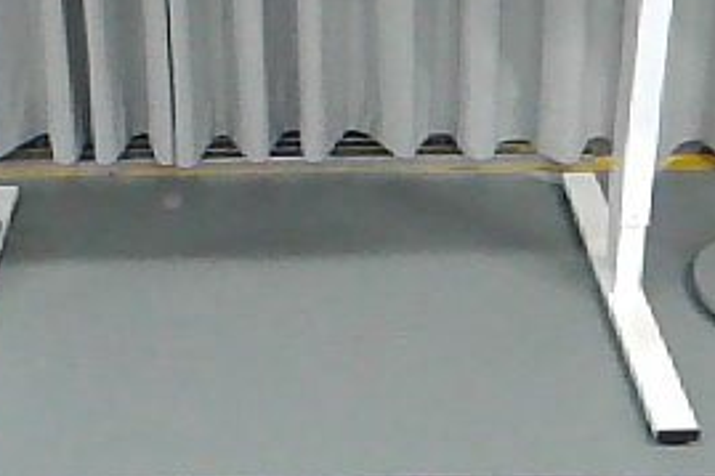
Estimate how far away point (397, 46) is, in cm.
232.8
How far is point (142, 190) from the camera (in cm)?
240.4
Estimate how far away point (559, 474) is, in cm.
180.0
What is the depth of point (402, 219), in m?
2.338
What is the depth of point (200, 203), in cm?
235.0
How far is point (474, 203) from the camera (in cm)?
240.4
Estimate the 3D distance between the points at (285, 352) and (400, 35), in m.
0.602
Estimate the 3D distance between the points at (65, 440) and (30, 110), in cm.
73.5
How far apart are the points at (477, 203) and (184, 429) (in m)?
0.764
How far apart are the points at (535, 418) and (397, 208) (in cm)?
58.0
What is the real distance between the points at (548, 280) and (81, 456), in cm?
79.9
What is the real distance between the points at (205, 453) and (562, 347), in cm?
58.4
